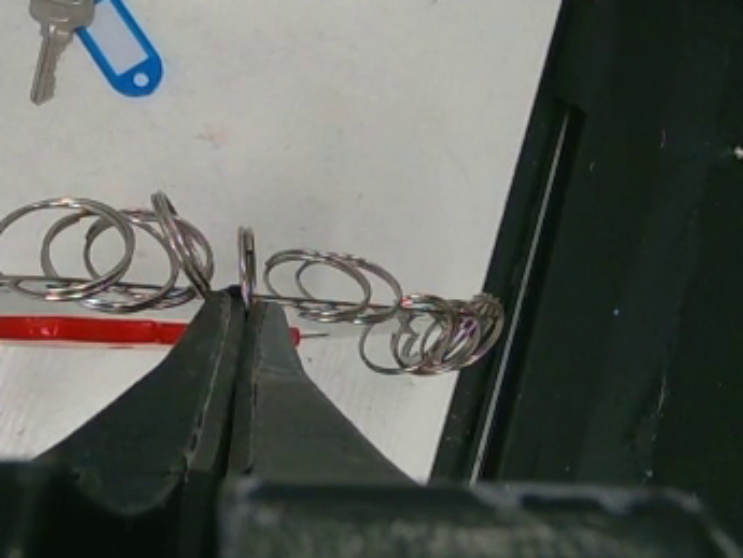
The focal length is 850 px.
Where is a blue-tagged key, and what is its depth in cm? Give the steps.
Pixel: (119, 48)
Opposite edges: (95, 11), (150, 93)
Size in the image = sqrt((150 - 95)**2 + (93 - 11)**2) = 99 px
Physical size ~ 4.0 cm
Distance = focal length * physical size / size in the image = 850 * 4.0 / 99 = 34.3 cm
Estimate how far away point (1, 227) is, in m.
0.30
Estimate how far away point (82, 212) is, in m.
0.31
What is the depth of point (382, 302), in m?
0.33
